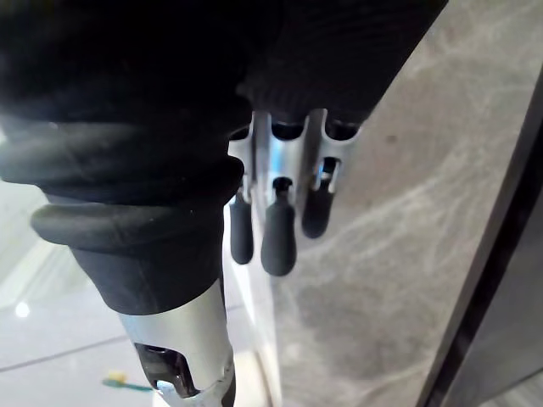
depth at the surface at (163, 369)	8 centimeters
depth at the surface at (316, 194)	12 centimeters
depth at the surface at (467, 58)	13 centimeters
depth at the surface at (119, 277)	6 centimeters
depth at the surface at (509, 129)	17 centimeters
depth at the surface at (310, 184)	13 centimeters
